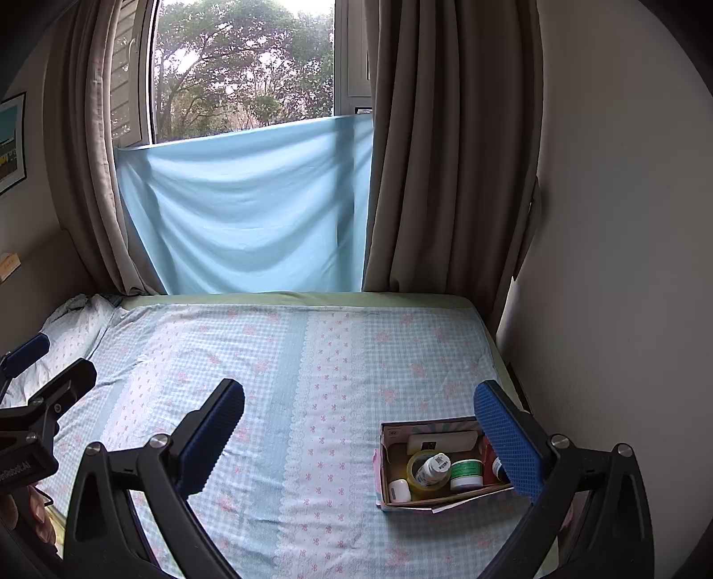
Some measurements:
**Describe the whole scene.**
A bed with a pale blue and white patterned cover stands by a window with brown curtains, and a light blue cloth hangs across the lower part of the window. An open box of small items sits on the bed, and trees can be seen outside. Black gripper arms with blue pads reach in from the bottom of the view.

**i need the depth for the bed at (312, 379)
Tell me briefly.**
Estimated at 694 millimeters.

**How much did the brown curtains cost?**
The photo can't show what the curtains cost, so I can't tell.

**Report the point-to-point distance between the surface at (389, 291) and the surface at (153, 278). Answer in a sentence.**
They're about 1171 millimeters apart.

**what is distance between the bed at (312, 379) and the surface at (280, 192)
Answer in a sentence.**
The distance is about 702 millimeters.

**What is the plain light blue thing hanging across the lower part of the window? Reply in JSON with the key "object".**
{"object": "cloth"}

